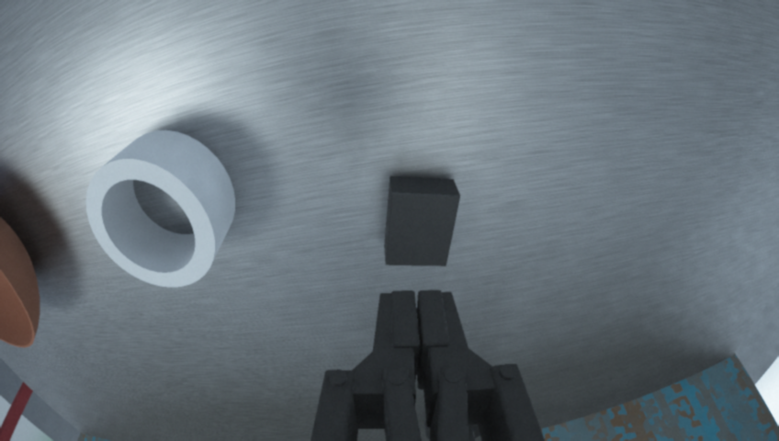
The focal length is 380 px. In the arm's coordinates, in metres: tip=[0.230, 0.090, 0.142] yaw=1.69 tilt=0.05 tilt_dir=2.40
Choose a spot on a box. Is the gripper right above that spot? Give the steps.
Box: at (420, 220)
Spot straight below the gripper: (391, 148)
Gap right in the image ≈ 0.018 m
Gap up in the image ≈ -0.042 m
Image right, in the arm's axes = (cos(yaw), sin(yaw)) = (cos(1.69), sin(1.69)) = (-0.119, 0.993)
Image up, in the arm's axes = (-sin(yaw), cos(yaw)) = (-0.993, -0.119)
Move = gap right × image right + gap up × image up = 0.018 × (-0.119, 0.993) + (-0.042) × (-0.993, -0.119) = (0.040, 0.023) m
Target = tip + move = (0.230, 0.090) + (0.040, 0.023) = (0.270, 0.113) m
Distance to move = √(0.040² + 0.023²) = 0.046 m
Lined up (within 0.02 m)? 0.046 ≥ 0.02, so no
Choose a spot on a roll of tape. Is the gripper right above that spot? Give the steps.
Roll of tape: at (142, 236)
Spot straight below the gripper: (391, 148)
Gap right in the image ≈ -0.196 m
Gap up in the image ≈ -0.052 m
Image right, in the arm's axes = (cos(yaw), sin(yaw)) = (cos(1.69), sin(1.69)) = (-0.119, 0.993)
Image up, in the arm's axes = (-sin(yaw), cos(yaw)) = (-0.993, -0.119)
Move = gap right × image right + gap up × image up = -0.196 × (-0.119, 0.993) + (-0.052) × (-0.993, -0.119) = (0.075, -0.188) m
Target = tip + move = (0.230, 0.090) + (0.075, -0.188) = (0.305, -0.098) m
Distance to move = √(0.075² + (-0.188)²) = 0.202 m
Lined up (within 0.02 m)? 0.202 ≥ 0.02, so no
